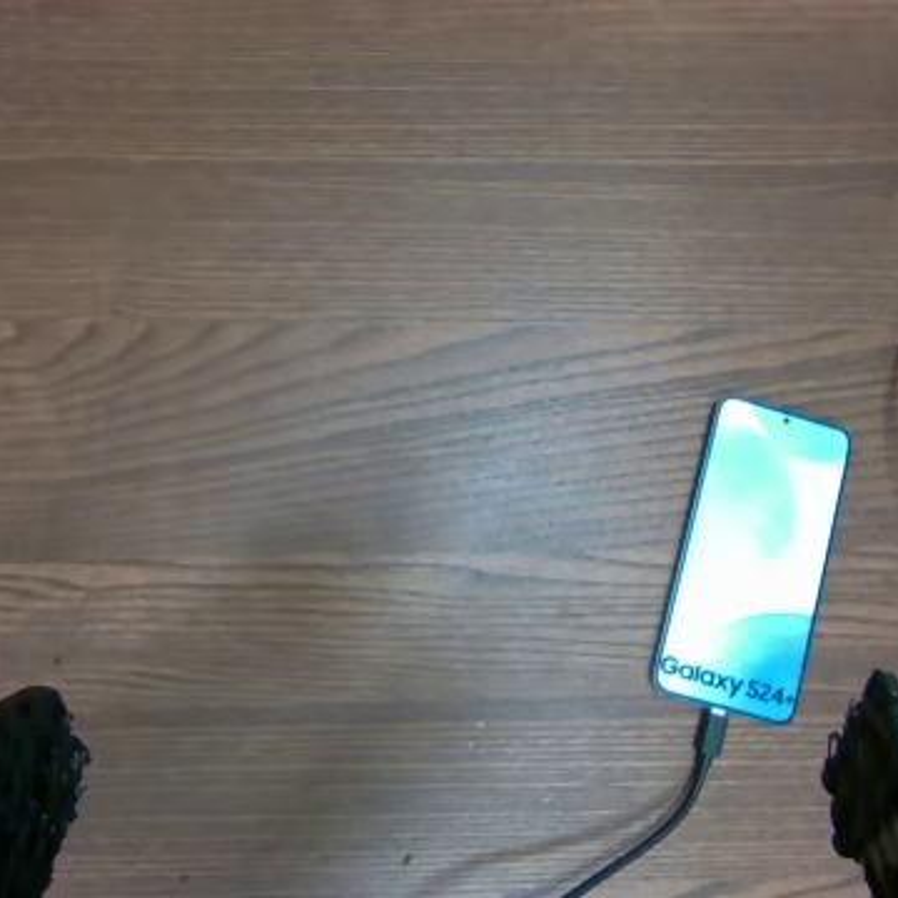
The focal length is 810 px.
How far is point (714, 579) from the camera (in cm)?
41.4
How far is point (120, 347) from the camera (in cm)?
41.3
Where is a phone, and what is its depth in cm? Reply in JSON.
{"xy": [772, 485], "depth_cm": 42.3}
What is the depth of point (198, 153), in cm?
43.2
